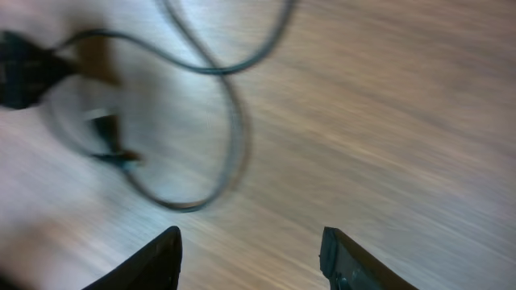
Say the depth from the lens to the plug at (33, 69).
about 0.24 m
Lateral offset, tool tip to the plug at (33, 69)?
left: 0.20 m
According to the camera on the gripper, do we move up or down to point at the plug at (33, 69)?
up
